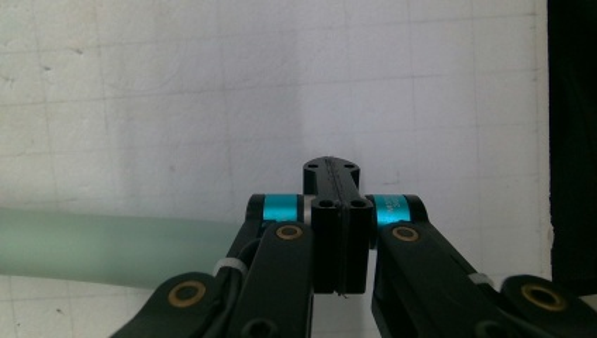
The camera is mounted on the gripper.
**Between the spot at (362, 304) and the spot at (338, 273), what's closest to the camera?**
the spot at (338, 273)

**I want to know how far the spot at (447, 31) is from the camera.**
11.4 centimetres

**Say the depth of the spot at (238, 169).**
11.9 centimetres

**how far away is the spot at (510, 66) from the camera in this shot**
11.5 centimetres

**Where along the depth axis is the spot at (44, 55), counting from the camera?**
11.8 centimetres

